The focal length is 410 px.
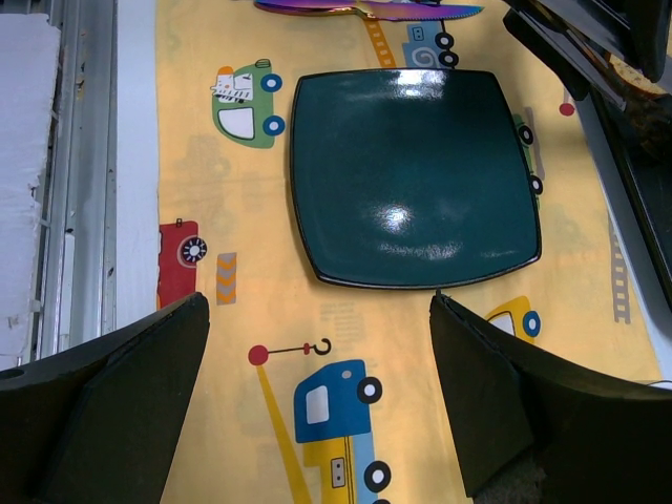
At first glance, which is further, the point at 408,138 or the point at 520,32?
the point at 408,138

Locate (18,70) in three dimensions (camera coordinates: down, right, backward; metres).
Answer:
(-0.153, -0.260, -0.333)

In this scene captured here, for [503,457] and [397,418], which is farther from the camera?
[397,418]

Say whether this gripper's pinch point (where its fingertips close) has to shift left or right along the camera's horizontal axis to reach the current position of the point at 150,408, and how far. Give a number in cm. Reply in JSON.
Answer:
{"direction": "left", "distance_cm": 4.1}

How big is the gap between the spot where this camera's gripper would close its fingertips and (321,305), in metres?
0.15

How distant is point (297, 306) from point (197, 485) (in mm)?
131

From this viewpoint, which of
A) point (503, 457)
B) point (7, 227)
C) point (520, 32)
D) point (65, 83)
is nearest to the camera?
point (503, 457)

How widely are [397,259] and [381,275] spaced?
0.02m

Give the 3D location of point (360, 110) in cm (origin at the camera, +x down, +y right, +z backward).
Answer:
(-11.7, 1.9, -32.6)

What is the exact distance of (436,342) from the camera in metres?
0.14

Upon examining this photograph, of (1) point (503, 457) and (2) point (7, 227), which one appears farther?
(2) point (7, 227)

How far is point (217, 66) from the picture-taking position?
0.35 meters

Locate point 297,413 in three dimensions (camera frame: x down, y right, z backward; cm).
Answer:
(10.5, -2.6, -27.7)

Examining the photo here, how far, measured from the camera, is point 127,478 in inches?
3.62

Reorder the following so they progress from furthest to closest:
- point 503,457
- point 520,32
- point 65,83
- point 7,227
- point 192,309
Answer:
point 65,83 > point 7,227 > point 520,32 > point 192,309 > point 503,457

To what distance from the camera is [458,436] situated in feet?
0.38

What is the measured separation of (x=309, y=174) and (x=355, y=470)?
20.9 cm

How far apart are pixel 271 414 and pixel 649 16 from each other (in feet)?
1.07

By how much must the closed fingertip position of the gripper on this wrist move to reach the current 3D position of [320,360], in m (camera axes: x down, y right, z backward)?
(0.055, -0.005, -0.138)

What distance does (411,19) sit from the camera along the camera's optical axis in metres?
0.38

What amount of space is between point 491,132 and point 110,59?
32.7cm

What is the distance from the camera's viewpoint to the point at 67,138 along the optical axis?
32.6cm

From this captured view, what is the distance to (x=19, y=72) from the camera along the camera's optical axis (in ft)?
1.09

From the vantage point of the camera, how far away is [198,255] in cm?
30.3

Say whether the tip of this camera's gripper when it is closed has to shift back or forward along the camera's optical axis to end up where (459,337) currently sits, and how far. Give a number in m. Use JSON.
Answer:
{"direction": "back", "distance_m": 0.034}

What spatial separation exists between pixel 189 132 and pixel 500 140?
25.1 cm

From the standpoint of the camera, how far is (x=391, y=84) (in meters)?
0.33
